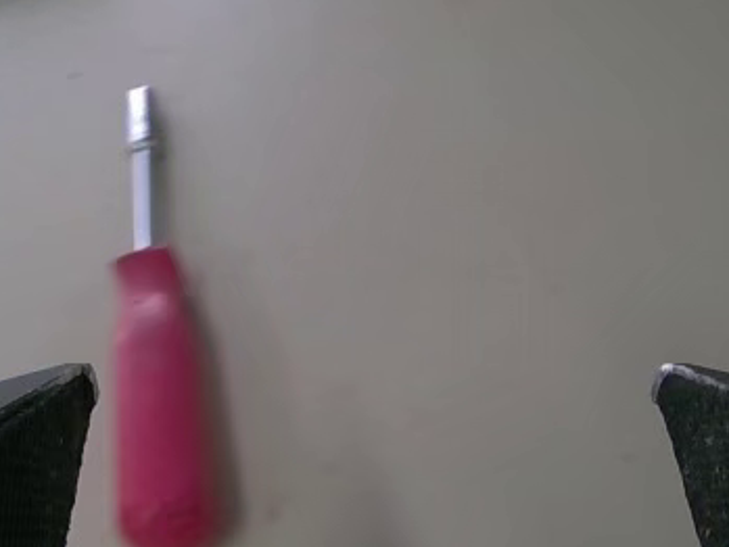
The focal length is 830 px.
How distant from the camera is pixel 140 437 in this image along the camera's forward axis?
0.591ft

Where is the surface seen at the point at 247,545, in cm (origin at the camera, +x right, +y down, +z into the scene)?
(-2.5, 5.9, 17.2)

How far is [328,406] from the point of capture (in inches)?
7.71

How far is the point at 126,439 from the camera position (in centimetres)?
18.1

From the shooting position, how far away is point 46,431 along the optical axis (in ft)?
0.272

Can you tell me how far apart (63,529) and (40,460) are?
0.012m

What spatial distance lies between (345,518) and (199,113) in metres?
0.159

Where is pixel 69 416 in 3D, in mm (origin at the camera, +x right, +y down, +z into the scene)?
(-33, 16, 91)

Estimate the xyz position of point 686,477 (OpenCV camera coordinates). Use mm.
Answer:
(38, 24, 99)

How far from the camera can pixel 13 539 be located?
7.2 cm

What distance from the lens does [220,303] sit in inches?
8.73

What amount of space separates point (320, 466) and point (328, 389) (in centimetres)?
2.1

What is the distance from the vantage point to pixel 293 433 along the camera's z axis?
19.1 cm

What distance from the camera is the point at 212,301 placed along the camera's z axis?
223mm

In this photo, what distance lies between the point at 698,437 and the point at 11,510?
2.94 inches

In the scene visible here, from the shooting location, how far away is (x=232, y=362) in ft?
0.681
